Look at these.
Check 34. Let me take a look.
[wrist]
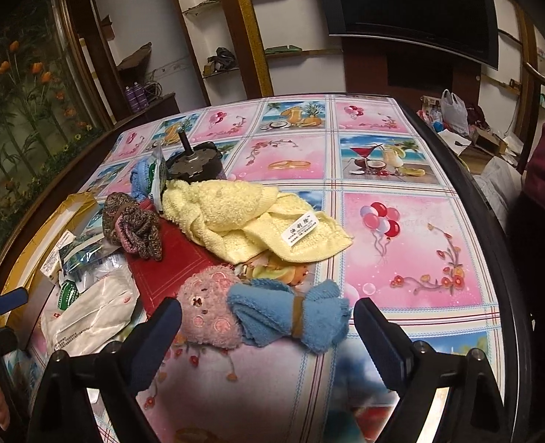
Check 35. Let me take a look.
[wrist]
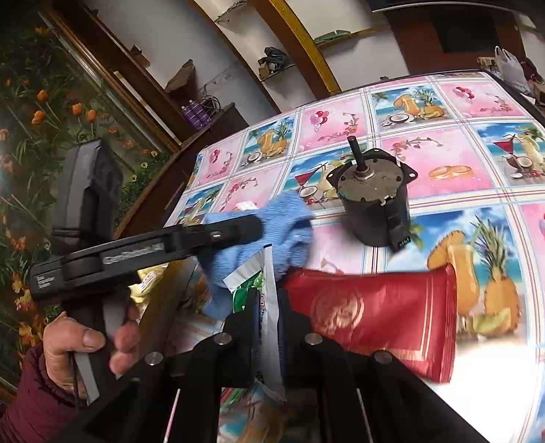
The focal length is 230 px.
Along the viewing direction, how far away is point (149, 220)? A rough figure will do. 110 cm.
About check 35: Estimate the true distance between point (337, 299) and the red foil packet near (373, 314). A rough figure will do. 3 cm.
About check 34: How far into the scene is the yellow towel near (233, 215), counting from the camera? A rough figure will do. 18 cm.
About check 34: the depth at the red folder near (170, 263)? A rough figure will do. 17 cm.
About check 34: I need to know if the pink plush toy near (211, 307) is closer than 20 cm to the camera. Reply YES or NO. YES.
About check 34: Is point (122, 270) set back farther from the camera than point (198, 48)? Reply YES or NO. NO.
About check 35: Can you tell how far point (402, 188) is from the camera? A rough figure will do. 14 cm.
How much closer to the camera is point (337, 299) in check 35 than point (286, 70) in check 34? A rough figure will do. 109 cm.
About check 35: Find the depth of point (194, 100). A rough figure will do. 149 cm.
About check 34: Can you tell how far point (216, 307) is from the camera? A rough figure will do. 13 cm.
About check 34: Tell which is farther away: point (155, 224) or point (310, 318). Point (155, 224).
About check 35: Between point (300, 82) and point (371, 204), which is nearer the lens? Point (371, 204).
